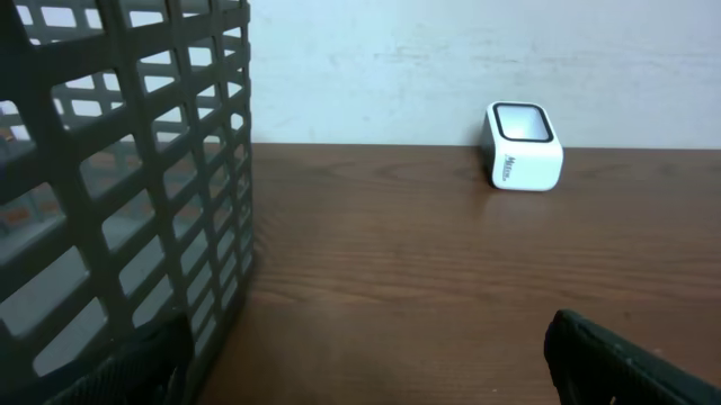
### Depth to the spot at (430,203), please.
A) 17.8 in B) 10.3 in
A

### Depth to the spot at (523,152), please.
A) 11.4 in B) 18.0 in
B

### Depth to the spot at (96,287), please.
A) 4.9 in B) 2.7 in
A

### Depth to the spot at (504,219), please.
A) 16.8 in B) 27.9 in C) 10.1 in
A

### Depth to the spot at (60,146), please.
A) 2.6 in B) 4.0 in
B

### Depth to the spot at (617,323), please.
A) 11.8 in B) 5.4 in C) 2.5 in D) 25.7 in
A

